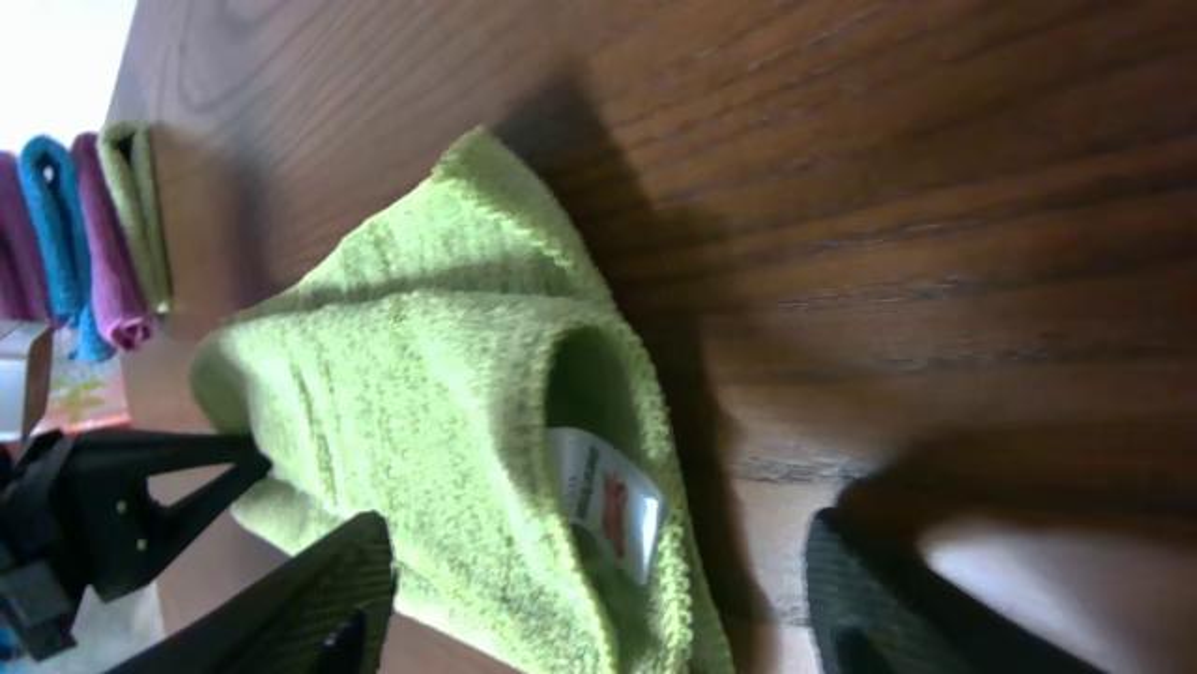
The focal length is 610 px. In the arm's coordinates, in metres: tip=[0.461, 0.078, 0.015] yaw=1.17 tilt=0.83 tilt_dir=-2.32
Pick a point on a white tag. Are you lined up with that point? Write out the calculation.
White tag: pixel (608, 495)
Going straight down, the gripper lands at: (650, 528)
Gap right in the picture ≈ -0.008 m
Gap up in the picture ≈ 0.003 m
Picture right, in the arm's axes = (cos(yaw), sin(yaw)) = (cos(1.17), sin(1.17)) = (0.390, 0.921)
Picture up, in the arm's axes = (-sin(yaw), cos(yaw)) = (-0.921, 0.390)
Move = gap right × picture right + gap up × picture up = -0.008 × (0.390, 0.921) + 0.003 × (-0.921, 0.390) = (-0.006, -0.006) m
Target = tip + move = (0.461, 0.078) + (-0.006, -0.006) = (0.455, 0.072) m
Length of the move = √((-0.006)² + (-0.006)²) = 0.008 m
Lined up (within 0.02 m)? 0.008 < 0.02, so yes
